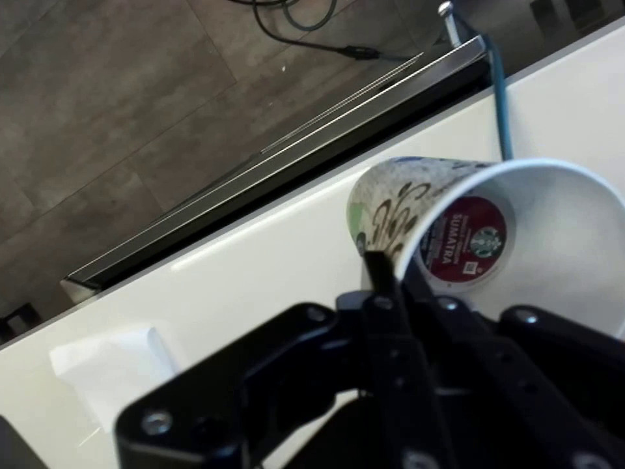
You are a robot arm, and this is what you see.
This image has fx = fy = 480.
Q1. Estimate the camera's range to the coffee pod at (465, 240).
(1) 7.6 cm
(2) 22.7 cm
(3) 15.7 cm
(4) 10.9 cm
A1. 2

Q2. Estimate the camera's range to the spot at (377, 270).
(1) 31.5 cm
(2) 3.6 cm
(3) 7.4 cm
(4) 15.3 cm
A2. 4

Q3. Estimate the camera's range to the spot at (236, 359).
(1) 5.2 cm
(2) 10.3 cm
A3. 2

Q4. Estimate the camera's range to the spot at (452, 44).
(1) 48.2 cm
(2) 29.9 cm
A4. 1

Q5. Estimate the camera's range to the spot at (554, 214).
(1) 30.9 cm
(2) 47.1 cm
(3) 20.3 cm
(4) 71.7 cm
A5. 3

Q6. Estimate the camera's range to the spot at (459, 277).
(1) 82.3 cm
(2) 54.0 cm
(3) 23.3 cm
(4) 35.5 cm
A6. 3

